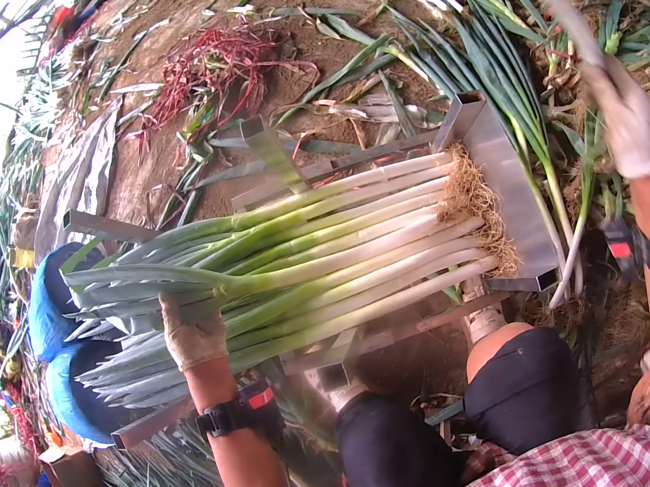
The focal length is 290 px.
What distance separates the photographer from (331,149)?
67.0cm

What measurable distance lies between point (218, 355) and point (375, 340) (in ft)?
0.775

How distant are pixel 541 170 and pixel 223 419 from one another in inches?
31.79

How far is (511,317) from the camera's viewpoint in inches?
21.57

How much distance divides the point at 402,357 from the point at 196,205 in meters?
0.641

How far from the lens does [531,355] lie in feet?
0.608

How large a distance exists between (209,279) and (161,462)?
911mm

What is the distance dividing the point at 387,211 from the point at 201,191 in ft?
1.705

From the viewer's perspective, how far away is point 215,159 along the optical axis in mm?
726

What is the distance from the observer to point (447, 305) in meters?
0.590

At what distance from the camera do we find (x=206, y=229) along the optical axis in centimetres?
46.0

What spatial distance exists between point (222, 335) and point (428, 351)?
1.493ft

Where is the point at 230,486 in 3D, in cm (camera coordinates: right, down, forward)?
(-11.2, 26.9, 22.4)

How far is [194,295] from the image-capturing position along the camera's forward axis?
12.87 inches

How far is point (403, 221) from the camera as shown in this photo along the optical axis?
1.377 feet

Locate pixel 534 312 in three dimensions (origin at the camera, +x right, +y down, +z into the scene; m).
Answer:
(0.501, 0.156, 0.541)

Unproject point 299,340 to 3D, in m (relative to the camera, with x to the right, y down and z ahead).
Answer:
(-0.038, 0.144, 0.411)

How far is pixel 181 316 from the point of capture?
32.4 centimetres
